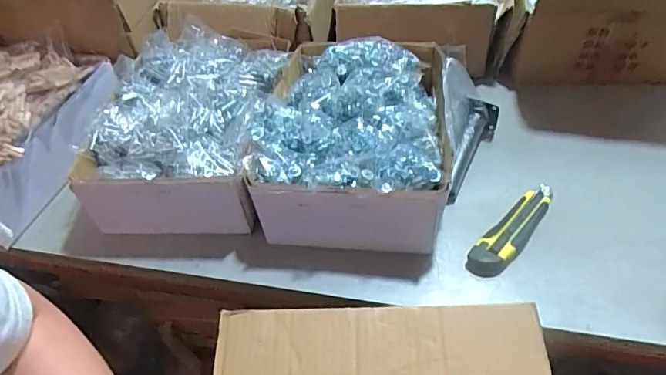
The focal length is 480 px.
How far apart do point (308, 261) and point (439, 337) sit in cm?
19.9

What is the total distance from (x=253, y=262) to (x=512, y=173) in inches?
13.87

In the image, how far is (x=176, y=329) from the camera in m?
1.09

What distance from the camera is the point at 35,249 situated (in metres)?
0.62

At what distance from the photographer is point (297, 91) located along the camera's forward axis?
65.0cm

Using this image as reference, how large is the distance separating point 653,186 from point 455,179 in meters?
0.24

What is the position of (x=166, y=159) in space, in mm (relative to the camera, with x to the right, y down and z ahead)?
(-200, -34, 581)

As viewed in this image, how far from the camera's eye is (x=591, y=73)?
2.396ft

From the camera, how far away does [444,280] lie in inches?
21.60

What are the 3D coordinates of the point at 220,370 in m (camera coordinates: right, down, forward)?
(-0.102, 0.165, 0.437)

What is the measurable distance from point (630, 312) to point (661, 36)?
0.40 metres

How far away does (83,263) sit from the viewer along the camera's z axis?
0.60 m

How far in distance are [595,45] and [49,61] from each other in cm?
80.5

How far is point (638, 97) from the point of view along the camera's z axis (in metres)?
0.72

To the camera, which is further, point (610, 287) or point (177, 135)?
point (177, 135)

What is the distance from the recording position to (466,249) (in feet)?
1.83

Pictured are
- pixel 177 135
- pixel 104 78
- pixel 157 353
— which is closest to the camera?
pixel 177 135

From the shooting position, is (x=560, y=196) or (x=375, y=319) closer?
(x=375, y=319)

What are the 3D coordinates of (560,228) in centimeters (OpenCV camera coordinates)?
(26.9, 4.8, 57.3)

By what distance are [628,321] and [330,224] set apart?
1.061 ft

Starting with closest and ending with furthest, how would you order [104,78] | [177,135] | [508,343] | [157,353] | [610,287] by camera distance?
1. [508,343]
2. [610,287]
3. [177,135]
4. [104,78]
5. [157,353]

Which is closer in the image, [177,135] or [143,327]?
[177,135]

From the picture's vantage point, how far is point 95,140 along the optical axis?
61.3 cm
